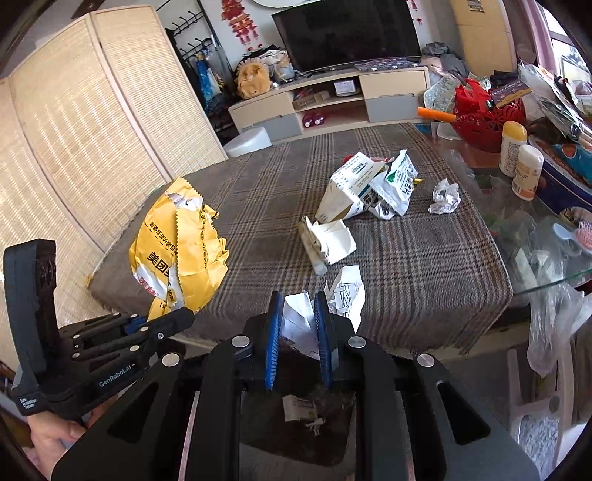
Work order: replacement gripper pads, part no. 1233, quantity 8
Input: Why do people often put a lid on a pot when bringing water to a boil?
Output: A lid traps heat and steam, so the water boils sooner.
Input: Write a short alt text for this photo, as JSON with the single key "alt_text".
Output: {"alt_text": "A black gripper reaches over a plaid-covered surface scattered with crumpled wrappers in a living room."}
Input: Which sits closer to the camera, the table at pixel (425, 259) or the point at (236, 251), in this frame?
Output: the table at pixel (425, 259)
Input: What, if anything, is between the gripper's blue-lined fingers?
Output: A crumpled piece of white paper or wrapper is between the fingers.
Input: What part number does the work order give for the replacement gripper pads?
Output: The part number for the replacement gripper pads is 1233.
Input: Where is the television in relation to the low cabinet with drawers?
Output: The television is on top of the low cabinet.
